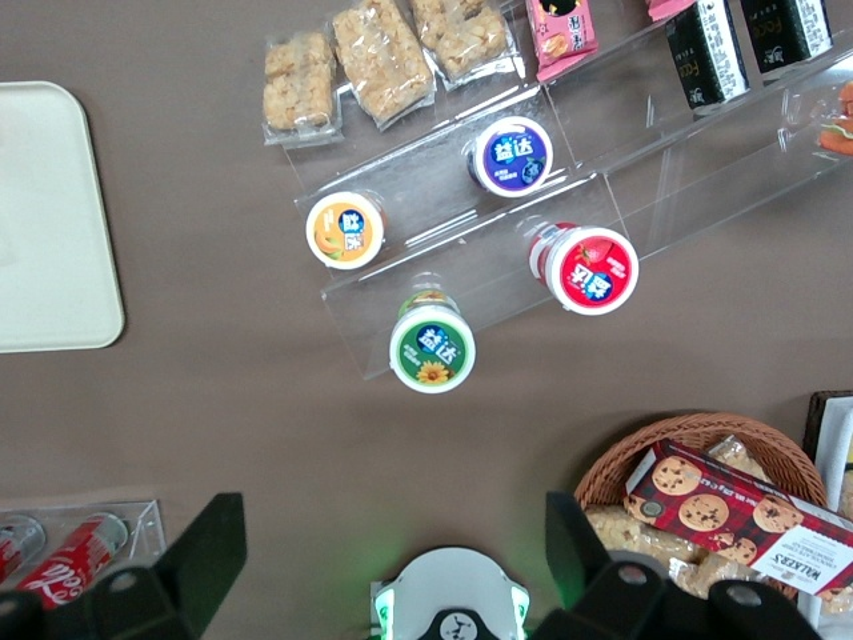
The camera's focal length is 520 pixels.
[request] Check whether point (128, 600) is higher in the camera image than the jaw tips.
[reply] No.
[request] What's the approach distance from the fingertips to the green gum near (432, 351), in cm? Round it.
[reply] Estimated 17 cm.
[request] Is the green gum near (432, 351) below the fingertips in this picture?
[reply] No.
